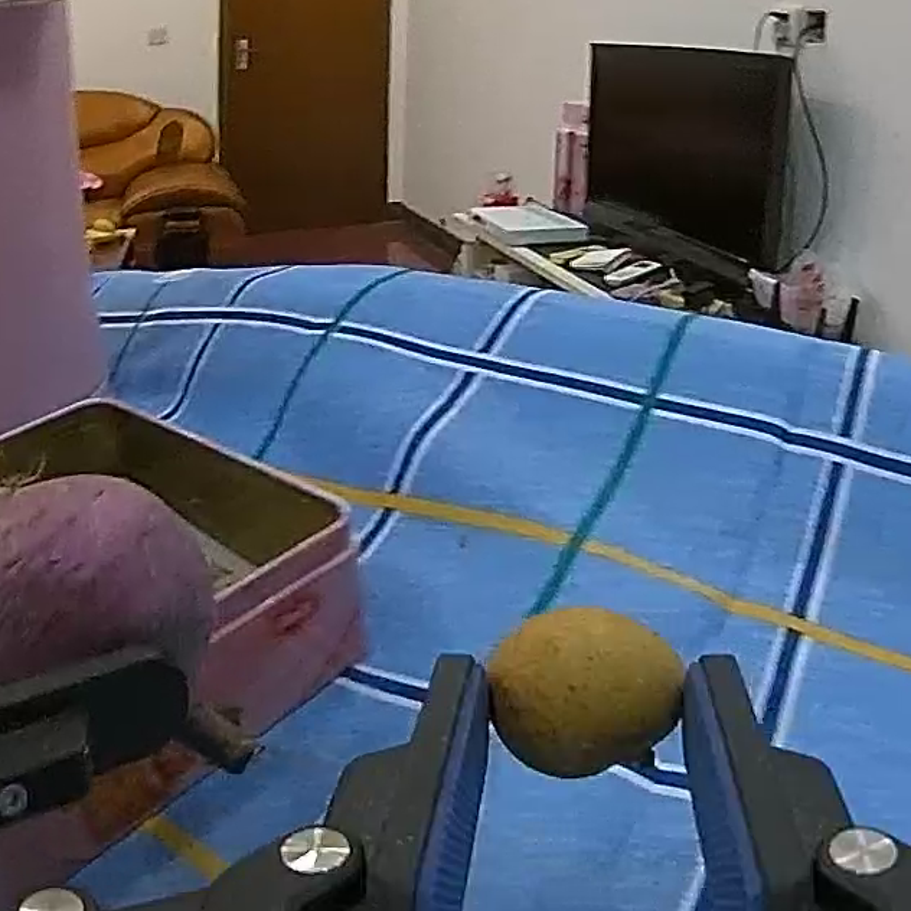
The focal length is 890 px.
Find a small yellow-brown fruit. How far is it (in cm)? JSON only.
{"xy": [580, 681], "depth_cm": 11.9}
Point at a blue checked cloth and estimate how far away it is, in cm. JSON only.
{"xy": [892, 538], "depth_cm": 29.9}
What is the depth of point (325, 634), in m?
0.244
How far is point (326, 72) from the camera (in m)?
4.015
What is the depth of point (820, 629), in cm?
27.6
